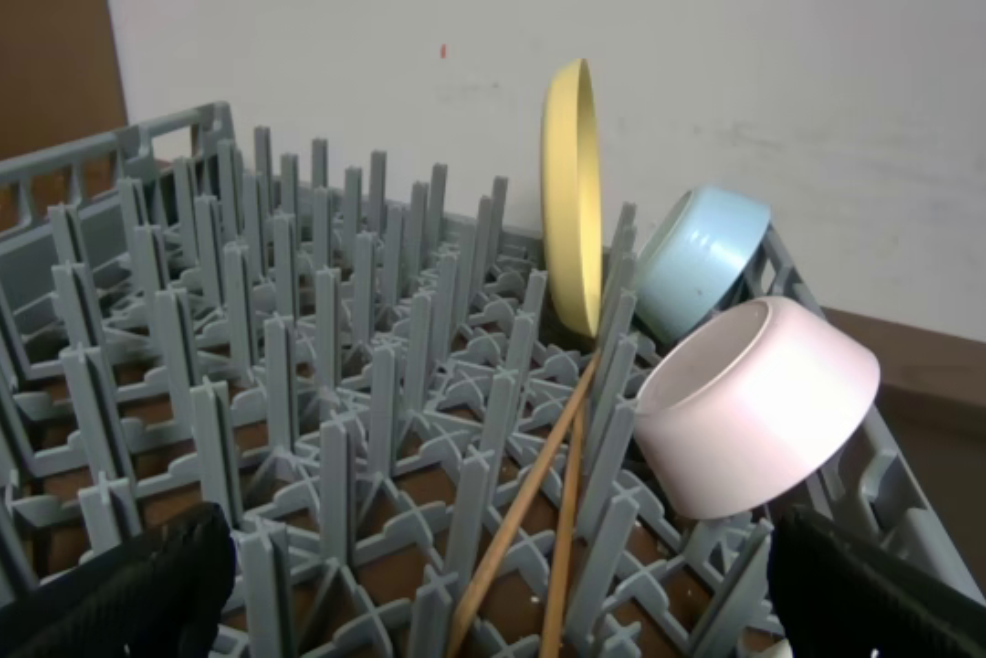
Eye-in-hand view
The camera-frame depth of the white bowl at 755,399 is 241 millimetres.
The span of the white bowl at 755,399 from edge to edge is 102 millimetres.
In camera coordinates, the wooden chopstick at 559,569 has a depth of 257 millimetres.
